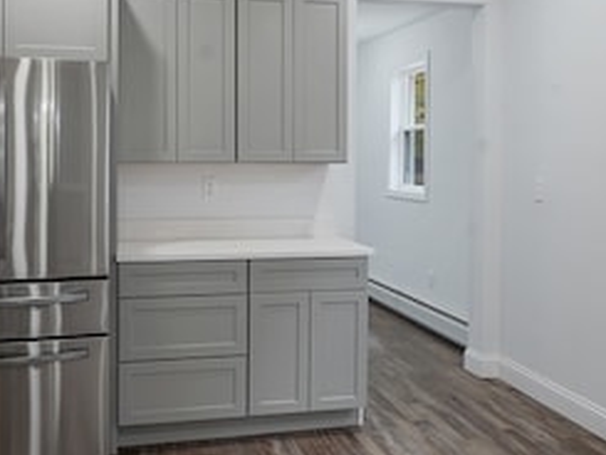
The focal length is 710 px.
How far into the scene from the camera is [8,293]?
284cm

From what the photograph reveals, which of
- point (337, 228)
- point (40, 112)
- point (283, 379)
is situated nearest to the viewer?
point (40, 112)

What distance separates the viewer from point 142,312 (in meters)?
3.24

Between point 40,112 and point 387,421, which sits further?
point 387,421

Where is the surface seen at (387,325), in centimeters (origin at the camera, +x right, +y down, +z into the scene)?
(65, 75, 572)

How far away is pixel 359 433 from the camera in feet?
11.7

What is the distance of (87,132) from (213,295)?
968 mm

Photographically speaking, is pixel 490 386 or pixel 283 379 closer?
pixel 283 379

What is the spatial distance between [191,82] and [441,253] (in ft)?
8.51

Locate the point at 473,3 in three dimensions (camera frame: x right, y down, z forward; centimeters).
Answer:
(102, -136, 421)

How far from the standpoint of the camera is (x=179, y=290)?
3.27 meters

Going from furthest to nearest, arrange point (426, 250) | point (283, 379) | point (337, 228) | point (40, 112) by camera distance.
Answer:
1. point (426, 250)
2. point (337, 228)
3. point (283, 379)
4. point (40, 112)

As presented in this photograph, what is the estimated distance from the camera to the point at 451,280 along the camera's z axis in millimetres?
5183

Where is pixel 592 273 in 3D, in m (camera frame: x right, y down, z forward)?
(1.41, 0.21, 3.57)

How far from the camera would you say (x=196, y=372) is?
3.34m

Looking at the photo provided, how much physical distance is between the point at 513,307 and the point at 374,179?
250cm

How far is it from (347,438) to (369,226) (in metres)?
3.41

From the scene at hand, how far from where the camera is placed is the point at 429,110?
5.39 metres

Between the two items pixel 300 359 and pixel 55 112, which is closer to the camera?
pixel 55 112

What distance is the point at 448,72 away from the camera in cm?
501

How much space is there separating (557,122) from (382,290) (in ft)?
9.49

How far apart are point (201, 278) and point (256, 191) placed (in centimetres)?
81

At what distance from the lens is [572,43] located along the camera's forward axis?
363 centimetres
